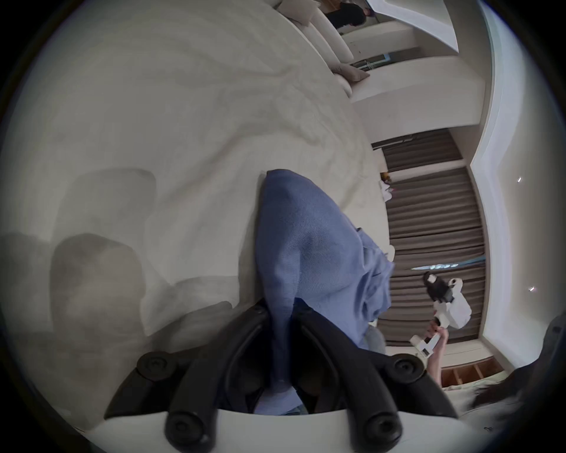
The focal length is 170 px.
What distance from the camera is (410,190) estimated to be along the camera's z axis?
8.812 feet

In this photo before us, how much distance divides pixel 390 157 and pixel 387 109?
1958 mm

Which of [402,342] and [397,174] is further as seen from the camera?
[397,174]

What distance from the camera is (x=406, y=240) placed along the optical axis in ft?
8.493

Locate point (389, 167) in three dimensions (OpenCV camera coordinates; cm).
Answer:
(229.3, -127.8, 298.7)

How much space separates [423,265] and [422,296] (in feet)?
1.873

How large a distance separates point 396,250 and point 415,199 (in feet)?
3.593

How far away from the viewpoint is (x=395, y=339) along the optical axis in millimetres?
2213

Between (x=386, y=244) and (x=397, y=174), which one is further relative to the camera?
(x=397, y=174)

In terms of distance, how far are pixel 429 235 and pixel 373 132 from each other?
2.101 meters

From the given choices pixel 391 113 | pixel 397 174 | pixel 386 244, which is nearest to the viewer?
pixel 386 244

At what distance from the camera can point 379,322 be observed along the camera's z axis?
8.257 ft

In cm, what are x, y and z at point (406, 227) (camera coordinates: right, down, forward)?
(235.0, 1.0, 262.3)

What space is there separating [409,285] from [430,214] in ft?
4.529

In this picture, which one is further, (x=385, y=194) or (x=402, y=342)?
(x=402, y=342)

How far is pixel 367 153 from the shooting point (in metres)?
0.667

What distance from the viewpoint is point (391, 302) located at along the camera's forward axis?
2.495 meters

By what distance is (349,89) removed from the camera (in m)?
1.392

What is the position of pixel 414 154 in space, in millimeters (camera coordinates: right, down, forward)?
(2804, -1548, 2618)

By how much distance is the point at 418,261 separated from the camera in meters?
2.360

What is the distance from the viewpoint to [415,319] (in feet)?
6.907

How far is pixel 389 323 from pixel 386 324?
0.173 ft

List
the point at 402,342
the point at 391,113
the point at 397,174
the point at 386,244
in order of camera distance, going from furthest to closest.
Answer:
the point at 397,174 → the point at 402,342 → the point at 391,113 → the point at 386,244
